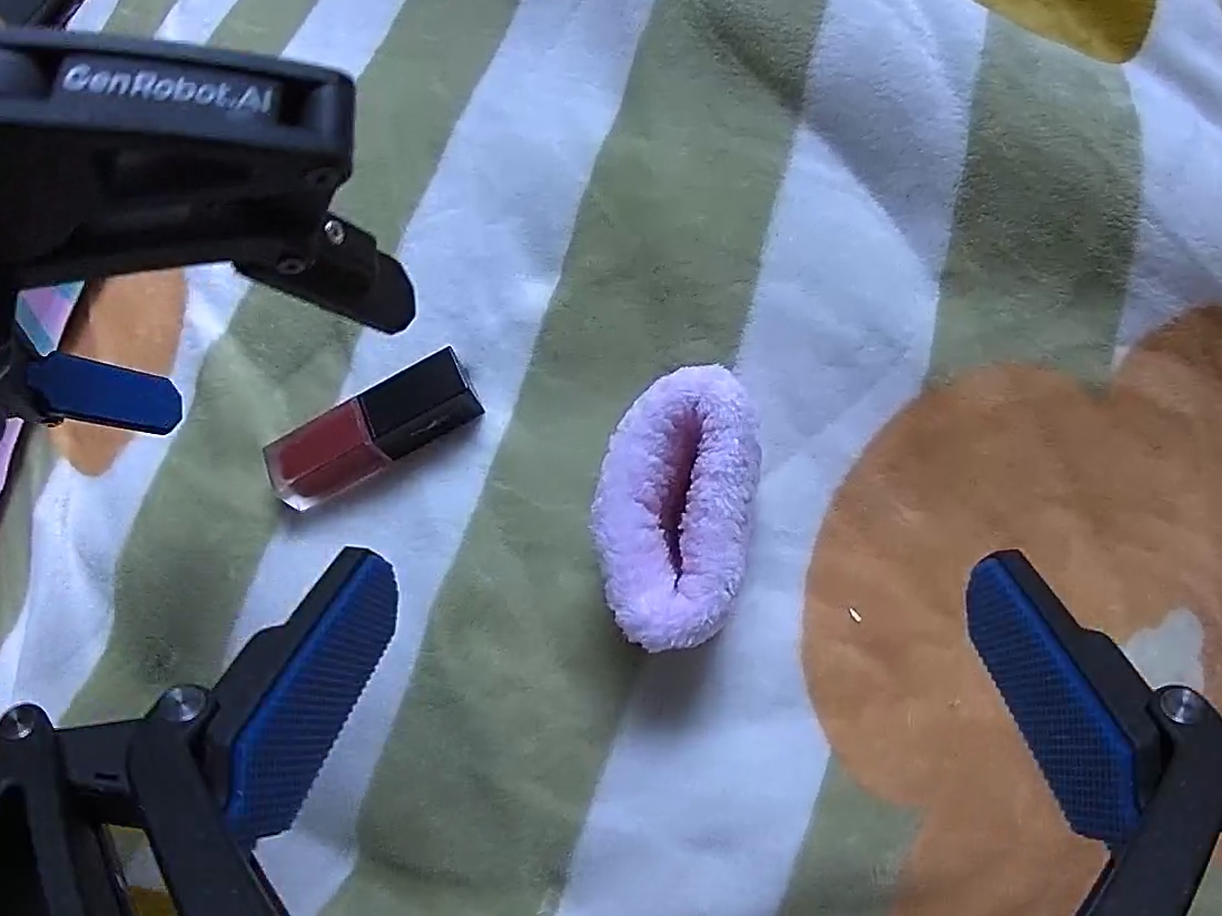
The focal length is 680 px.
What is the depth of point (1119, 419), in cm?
20.5
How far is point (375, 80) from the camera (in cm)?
27.7
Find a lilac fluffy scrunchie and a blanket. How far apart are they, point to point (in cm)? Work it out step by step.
Lilac fluffy scrunchie: pixel (672, 515), depth ≈ 18.5 cm
Blanket: pixel (1080, 239), depth ≈ 21.6 cm
Difference in the image plane ≈ 17.3 cm
Depth difference = 21.6 - 18.5 = 3.1 cm
Distance = √(difference in the image plane² + depth difference²) = √(17.3² + 3.1²) = 17.6 cm
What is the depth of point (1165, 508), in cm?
19.2
